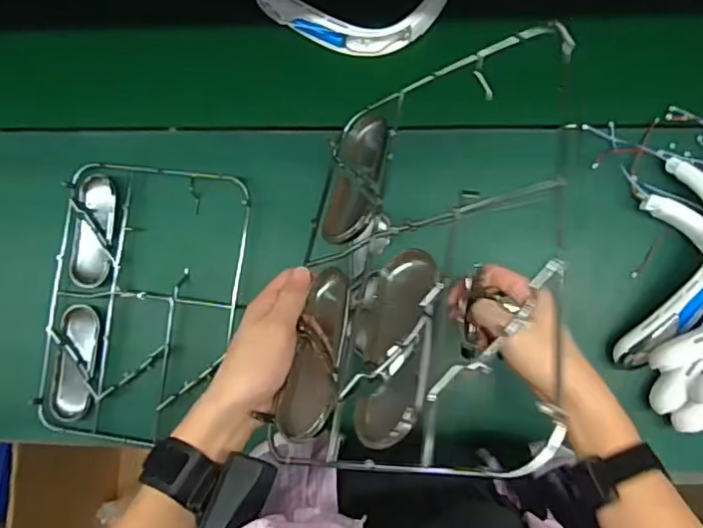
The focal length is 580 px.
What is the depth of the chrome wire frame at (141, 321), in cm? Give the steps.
Edge pixels: (160, 167), (120, 444)
True span ≈ 33.4 cm
Span in pixels = √((160 - 120)² + (444 - 167)²) = 280 px
Distance from the camera = focal length · true span / span in pixels = 580 · 33.4 / 280 = 69.2 cm
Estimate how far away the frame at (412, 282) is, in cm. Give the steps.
Edge pixels: (519, 30), (508, 477)
True span ≈ 32.6 cm
Span in pixels = √((519 - 508)² + (477 - 30)²) = 447 px
Distance from the camera = focal length · true span / span in pixels = 580 · 32.6 / 447 = 42.3 cm
